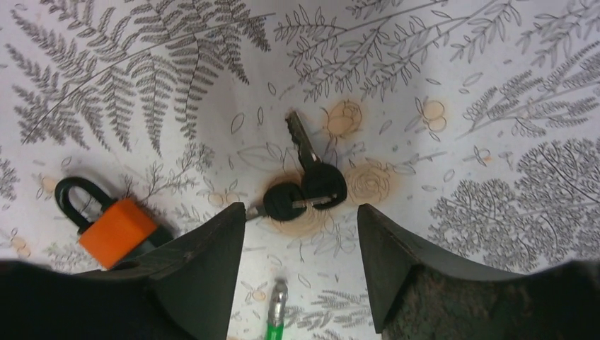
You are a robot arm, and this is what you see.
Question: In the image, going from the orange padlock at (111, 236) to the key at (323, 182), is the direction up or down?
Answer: Up.

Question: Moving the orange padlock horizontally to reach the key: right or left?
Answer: Right.

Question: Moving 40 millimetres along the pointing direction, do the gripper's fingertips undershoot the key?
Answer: No.

